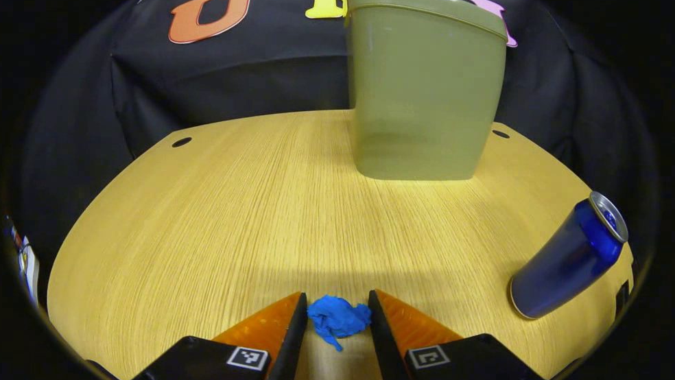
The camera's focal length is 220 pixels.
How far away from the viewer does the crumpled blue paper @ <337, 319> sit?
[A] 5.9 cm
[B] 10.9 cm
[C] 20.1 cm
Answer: B
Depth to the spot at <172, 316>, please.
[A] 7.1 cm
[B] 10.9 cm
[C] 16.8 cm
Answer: B
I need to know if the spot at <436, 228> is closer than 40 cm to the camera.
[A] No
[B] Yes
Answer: B
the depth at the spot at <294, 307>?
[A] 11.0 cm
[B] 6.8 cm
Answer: A
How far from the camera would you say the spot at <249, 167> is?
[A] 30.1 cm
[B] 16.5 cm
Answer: A
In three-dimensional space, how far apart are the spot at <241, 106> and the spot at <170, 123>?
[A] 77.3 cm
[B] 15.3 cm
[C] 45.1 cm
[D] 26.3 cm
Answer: D
